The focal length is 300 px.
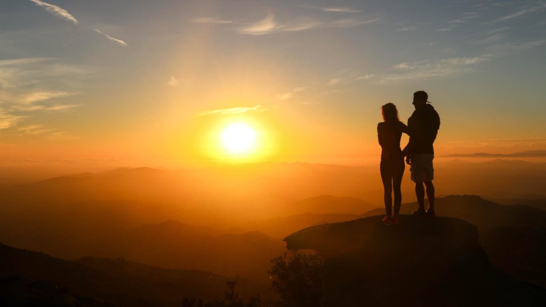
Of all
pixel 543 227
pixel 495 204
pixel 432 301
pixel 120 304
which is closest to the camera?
pixel 432 301

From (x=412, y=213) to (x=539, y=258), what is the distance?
83.9ft

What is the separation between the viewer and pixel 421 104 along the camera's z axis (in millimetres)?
9031

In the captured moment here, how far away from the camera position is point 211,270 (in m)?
66.0

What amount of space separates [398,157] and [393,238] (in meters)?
2.44

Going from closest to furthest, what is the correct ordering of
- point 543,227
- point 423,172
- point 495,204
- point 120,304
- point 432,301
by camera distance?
point 432,301
point 423,172
point 120,304
point 543,227
point 495,204

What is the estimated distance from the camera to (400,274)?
26.5ft

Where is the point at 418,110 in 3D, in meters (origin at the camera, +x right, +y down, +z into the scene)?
(4.33, -1.27, 9.01)

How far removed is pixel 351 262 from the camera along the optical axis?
30.1ft

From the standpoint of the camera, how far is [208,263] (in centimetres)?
7131

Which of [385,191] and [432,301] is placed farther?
[385,191]

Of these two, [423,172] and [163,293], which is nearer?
[423,172]

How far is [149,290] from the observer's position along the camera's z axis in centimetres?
2980

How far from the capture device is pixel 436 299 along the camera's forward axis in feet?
23.3

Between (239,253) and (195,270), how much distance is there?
31.5 m

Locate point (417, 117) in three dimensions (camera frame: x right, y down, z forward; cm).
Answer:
(428, -107, 898)

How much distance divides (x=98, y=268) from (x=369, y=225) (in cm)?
3294

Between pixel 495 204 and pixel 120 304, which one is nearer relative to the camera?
pixel 120 304

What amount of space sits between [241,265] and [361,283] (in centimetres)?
6235

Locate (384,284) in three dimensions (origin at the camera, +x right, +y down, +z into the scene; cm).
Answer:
(292, 345, 796)

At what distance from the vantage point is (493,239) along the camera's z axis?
3231 centimetres

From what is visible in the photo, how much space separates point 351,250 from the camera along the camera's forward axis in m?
9.73

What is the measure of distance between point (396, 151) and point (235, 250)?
71.8 metres
